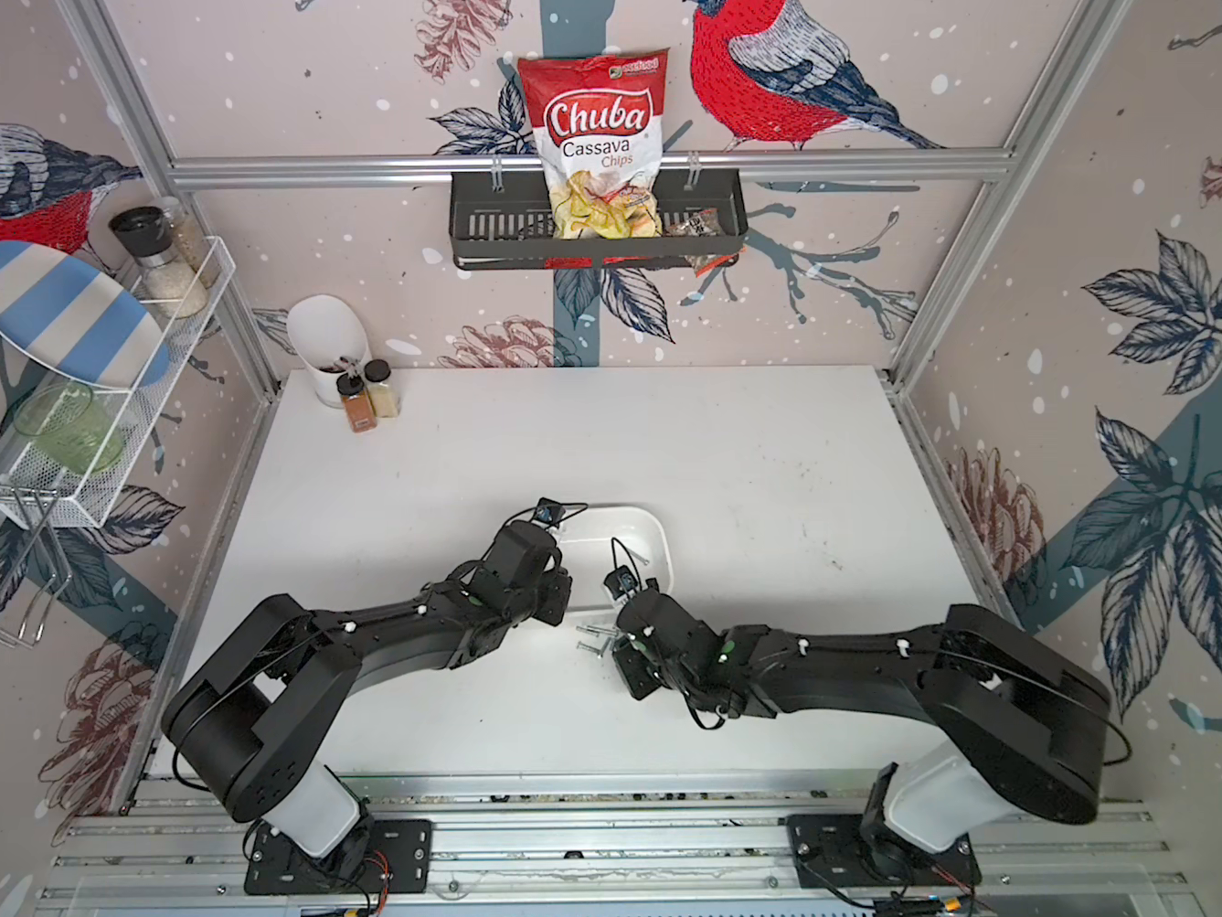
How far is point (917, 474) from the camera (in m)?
1.097
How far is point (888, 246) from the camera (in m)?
1.106
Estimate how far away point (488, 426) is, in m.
1.169
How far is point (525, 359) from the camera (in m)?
1.265
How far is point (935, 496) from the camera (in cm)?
109.3
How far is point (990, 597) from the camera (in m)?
1.004
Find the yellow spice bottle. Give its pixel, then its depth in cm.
(380, 386), 112.1 cm
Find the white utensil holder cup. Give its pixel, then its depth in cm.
(326, 333), 112.9 cm
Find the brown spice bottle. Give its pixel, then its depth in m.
(361, 414), 1.129 m
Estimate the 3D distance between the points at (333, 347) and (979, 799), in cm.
103.1
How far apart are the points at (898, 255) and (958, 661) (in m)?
0.820
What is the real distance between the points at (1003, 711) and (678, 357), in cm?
85.2
